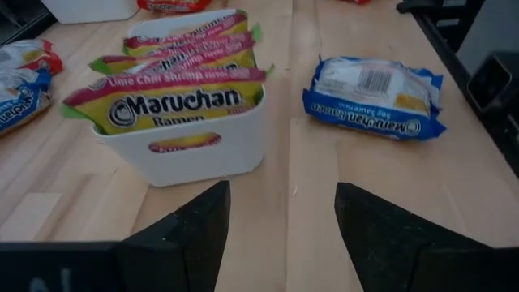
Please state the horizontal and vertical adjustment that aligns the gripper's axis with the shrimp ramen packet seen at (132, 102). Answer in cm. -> left by 10.0 / up by 2.3
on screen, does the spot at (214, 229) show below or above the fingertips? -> below
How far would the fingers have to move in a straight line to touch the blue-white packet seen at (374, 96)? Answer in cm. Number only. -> 19.8
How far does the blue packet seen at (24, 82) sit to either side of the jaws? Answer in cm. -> left by 33.1
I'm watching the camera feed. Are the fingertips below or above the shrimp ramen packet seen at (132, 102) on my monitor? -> below
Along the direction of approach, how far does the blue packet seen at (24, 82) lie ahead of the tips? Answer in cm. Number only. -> 26.2
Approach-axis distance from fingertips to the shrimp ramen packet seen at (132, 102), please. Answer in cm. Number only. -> 8.4
